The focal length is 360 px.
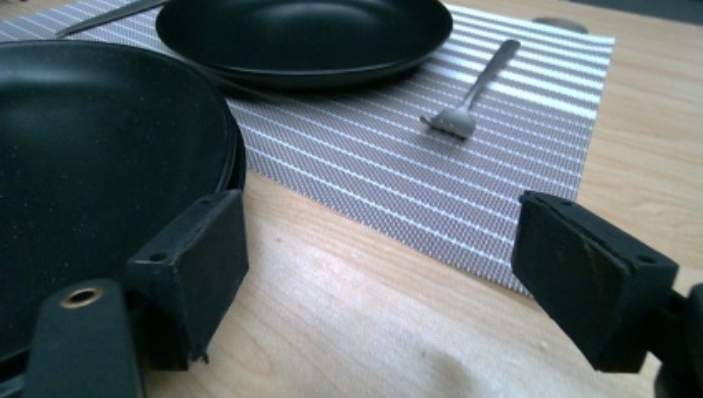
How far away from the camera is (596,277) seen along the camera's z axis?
7.0 cm

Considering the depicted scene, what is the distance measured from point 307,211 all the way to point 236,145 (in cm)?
4.5

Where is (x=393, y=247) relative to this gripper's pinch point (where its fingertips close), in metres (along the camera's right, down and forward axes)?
(0.009, 0.014, 0.038)

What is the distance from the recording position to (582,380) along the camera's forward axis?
115 mm

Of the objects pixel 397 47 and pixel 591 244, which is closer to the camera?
pixel 591 244

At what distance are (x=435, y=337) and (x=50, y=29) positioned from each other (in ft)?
1.228

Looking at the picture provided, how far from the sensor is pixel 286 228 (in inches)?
6.13

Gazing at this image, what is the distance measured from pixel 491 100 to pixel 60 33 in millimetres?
334

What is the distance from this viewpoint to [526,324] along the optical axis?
128 millimetres

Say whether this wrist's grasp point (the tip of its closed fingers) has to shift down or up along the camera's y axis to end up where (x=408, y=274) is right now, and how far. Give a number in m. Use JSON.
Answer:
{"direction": "down", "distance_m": 0.023}

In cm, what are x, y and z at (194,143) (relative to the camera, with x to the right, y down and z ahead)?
(-6.7, -2.4, 15.4)

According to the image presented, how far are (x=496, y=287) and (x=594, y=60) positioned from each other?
9.64 inches

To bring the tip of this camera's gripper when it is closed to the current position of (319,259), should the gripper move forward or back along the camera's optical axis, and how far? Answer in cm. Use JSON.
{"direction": "forward", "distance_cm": 3.2}

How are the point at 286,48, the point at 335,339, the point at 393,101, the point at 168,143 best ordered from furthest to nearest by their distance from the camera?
1. the point at 286,48
2. the point at 393,101
3. the point at 168,143
4. the point at 335,339

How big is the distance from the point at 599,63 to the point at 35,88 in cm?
37.4

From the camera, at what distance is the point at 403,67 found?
0.696 feet

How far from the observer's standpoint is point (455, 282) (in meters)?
0.139

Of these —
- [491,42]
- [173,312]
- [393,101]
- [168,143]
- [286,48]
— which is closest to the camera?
[173,312]

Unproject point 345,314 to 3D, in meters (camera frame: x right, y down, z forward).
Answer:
(-0.002, 0.041, 0.129)

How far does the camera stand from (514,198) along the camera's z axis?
0.172 metres

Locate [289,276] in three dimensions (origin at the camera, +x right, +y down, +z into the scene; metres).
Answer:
(-0.024, 0.030, 0.139)

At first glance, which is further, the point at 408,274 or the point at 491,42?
the point at 491,42

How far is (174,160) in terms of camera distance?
155 millimetres

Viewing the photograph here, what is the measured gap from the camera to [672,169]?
0.629 ft

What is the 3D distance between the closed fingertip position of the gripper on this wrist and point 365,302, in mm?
37

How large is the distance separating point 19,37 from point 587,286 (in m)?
0.399

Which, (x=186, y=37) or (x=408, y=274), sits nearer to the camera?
(x=408, y=274)
